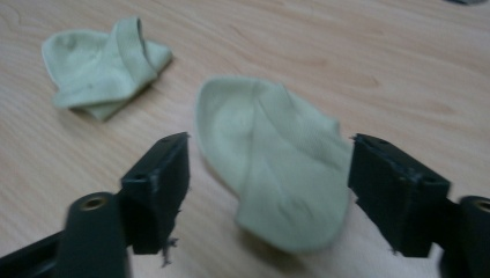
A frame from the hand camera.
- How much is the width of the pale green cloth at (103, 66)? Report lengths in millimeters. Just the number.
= 92
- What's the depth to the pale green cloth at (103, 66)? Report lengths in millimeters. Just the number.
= 196
